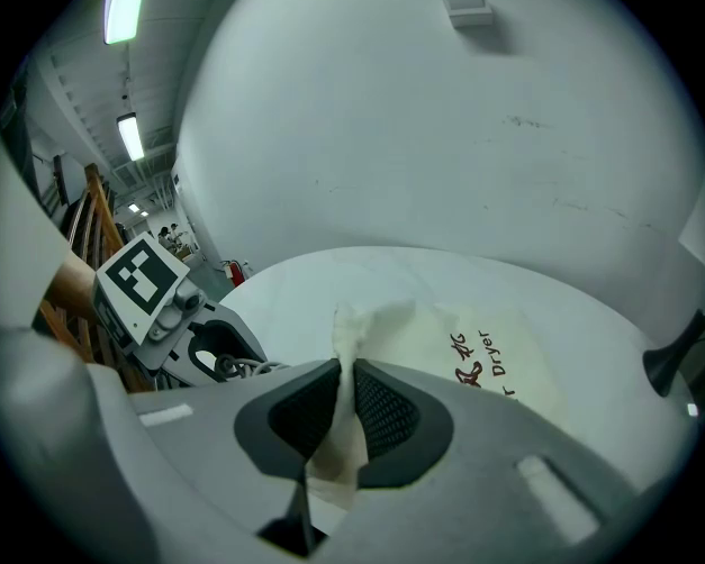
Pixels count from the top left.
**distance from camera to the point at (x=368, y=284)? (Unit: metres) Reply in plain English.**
From the viewpoint of this photo, the point at (x=368, y=284) is 0.364 m away.

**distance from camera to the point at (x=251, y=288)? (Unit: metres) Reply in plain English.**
From the viewpoint of this photo, the point at (x=251, y=288) is 0.441 m away.

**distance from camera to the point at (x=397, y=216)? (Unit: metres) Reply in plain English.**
From the viewpoint of this photo, the point at (x=397, y=216) is 0.442 m away.

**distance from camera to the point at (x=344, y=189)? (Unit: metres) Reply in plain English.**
From the viewpoint of this photo, the point at (x=344, y=189) is 0.485 m away.

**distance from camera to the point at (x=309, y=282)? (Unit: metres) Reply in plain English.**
From the viewpoint of this photo, the point at (x=309, y=282) is 0.414 m away.

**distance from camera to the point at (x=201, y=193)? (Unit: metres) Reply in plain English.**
From the viewpoint of this photo, the point at (x=201, y=193) is 1.419 m away.

